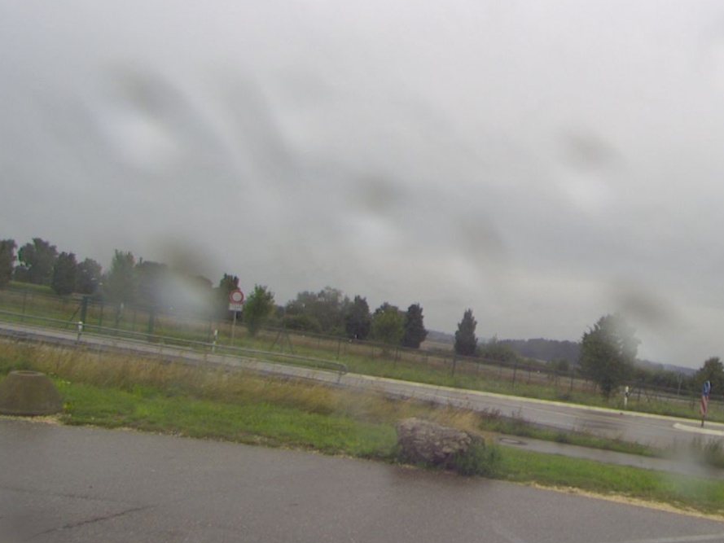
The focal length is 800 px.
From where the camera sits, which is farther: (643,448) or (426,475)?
(643,448)

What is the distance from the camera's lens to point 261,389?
1334 centimetres

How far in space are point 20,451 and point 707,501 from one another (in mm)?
6776

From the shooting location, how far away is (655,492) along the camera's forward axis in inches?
329

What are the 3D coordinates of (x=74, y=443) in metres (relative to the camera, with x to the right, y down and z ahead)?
(-2.74, 1.62, 8.28)

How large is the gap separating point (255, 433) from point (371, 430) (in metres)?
1.79

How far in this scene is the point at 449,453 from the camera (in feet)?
28.0

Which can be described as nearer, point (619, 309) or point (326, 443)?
point (326, 443)

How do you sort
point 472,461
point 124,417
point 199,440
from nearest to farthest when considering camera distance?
point 472,461 < point 199,440 < point 124,417

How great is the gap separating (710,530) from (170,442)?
555 centimetres

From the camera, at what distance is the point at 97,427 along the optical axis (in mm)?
9298

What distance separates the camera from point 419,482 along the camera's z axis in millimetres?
7803

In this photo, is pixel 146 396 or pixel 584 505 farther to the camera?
pixel 146 396

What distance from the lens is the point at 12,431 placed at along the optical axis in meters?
8.53

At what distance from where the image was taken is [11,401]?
9392 millimetres

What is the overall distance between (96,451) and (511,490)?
397 cm

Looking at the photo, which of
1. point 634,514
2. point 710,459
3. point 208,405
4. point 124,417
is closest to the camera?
point 634,514

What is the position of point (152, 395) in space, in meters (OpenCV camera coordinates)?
(-2.84, 1.68, 11.75)

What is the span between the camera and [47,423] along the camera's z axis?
30.0ft

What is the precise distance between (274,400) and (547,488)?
5.14m

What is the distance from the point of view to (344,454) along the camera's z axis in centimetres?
905

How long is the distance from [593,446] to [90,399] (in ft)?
45.9

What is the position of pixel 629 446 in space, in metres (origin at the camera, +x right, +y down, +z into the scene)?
(7.25, 4.56, 20.80)
